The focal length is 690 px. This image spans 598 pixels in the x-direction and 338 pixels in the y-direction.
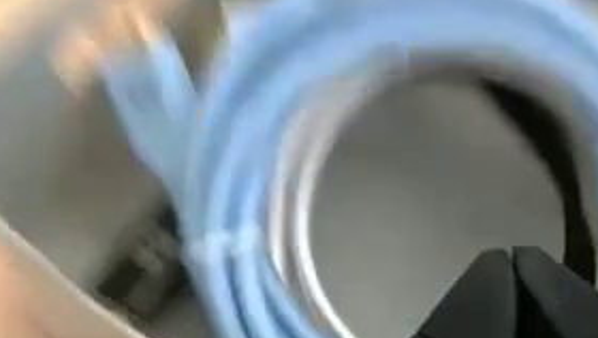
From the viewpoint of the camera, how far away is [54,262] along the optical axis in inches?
8.05

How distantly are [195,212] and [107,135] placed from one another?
6.2 cm

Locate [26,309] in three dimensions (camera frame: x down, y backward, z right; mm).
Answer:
(36, -195, -68)

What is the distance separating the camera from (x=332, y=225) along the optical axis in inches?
8.93

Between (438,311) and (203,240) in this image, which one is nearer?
(438,311)

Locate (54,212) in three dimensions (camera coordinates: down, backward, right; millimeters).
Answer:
(12, -209, -66)

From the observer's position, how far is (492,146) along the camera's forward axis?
244 mm

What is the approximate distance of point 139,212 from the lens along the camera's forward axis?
0.216 m

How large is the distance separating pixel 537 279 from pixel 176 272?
0.463 feet

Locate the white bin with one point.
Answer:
(33, 225)

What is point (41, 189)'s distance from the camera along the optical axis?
0.670 ft

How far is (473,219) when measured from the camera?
233 mm

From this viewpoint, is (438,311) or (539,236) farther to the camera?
(539,236)

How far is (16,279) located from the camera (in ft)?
0.652

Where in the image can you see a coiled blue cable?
[458, 88]

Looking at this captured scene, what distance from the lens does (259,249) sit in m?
0.169

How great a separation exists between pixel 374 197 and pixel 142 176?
0.239 feet

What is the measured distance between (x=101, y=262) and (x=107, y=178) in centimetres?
2.5
